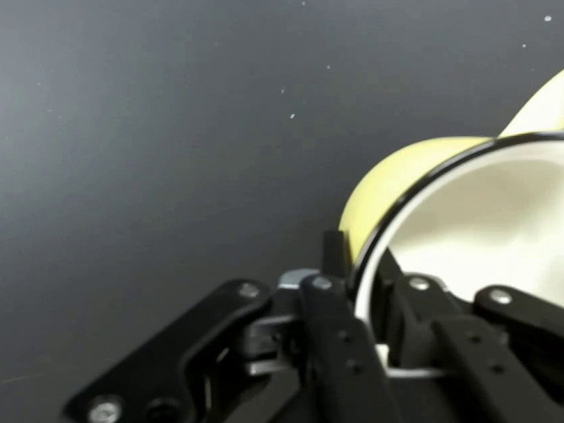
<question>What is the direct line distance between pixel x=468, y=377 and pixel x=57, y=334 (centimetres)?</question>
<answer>23.9 centimetres.</answer>
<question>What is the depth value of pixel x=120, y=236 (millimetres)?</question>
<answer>255 millimetres.</answer>
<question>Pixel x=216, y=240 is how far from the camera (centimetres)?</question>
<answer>25.1 centimetres.</answer>
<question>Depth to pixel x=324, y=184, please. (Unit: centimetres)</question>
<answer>24.3 centimetres.</answer>
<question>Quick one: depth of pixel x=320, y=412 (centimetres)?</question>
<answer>8.7 centimetres.</answer>
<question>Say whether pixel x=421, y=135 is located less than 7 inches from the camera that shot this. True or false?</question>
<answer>False.</answer>
